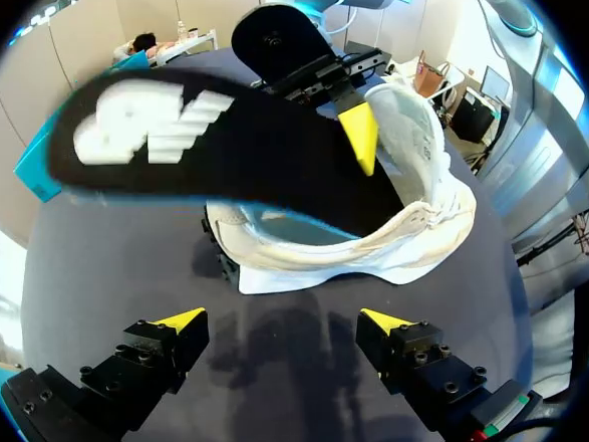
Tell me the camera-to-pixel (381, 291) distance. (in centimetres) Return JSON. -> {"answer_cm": 19.0}
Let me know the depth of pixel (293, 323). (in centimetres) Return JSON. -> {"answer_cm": 17.3}
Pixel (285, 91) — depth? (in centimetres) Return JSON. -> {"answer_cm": 15.6}
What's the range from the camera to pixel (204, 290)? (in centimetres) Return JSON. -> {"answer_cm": 18.3}
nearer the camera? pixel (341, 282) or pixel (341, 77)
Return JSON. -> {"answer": "pixel (341, 77)"}
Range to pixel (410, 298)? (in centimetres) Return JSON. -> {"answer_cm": 18.6}
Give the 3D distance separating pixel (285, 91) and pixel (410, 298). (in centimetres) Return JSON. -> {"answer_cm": 22.9}
